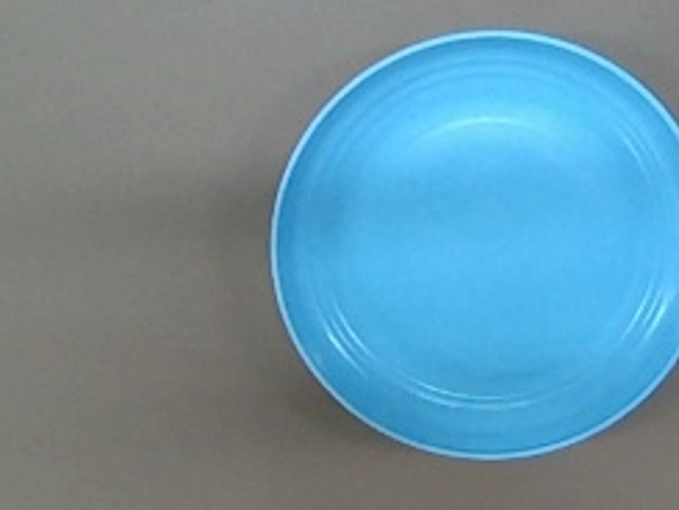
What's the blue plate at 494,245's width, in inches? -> The blue plate at 494,245: about 7.8 inches.
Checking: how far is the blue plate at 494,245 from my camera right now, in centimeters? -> Roughly 49.9 centimeters from the viewpoint.
